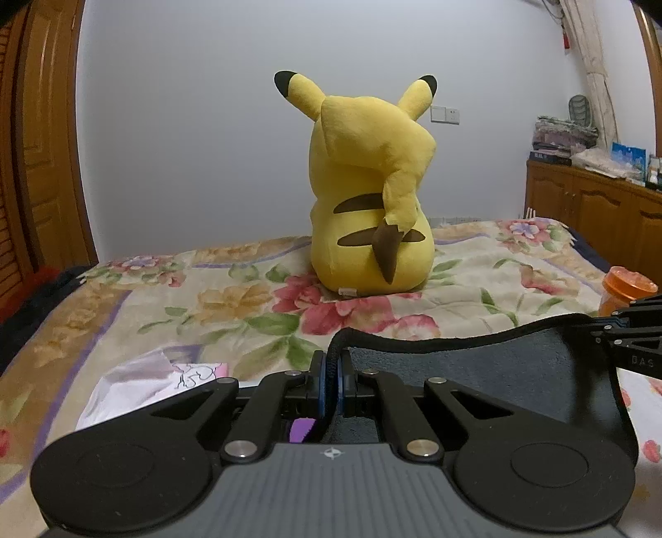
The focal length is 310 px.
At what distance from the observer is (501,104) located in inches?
52.36

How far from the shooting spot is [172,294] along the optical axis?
1.832 ft

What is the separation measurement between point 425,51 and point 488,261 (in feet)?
4.175

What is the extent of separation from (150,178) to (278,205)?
69.2cm

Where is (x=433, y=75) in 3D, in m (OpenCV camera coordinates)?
(0.509, -1.089, 1.251)

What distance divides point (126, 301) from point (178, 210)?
3.440ft

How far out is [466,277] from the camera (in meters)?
0.584

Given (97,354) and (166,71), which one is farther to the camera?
(166,71)

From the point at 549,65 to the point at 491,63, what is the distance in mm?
503

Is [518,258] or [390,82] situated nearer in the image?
[518,258]

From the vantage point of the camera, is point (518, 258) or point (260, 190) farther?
point (260, 190)

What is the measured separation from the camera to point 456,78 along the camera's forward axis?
1261 millimetres

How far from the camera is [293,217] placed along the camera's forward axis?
1.488m

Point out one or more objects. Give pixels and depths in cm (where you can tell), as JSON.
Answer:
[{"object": "dark grey towel", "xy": [476, 368]}, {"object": "floral bedspread", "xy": [231, 306], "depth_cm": 52.7}, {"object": "wooden cabinet", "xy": [591, 207], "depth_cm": 107.0}, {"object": "yellow Pikachu plush", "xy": [368, 186], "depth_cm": 48.8}, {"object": "white paper", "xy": [137, 385], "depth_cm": 21.0}]

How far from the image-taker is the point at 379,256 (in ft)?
1.567

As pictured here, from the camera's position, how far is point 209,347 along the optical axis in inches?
16.45

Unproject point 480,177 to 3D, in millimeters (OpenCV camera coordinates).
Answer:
(820, -617, 1521)

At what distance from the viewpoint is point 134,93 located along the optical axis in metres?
1.069
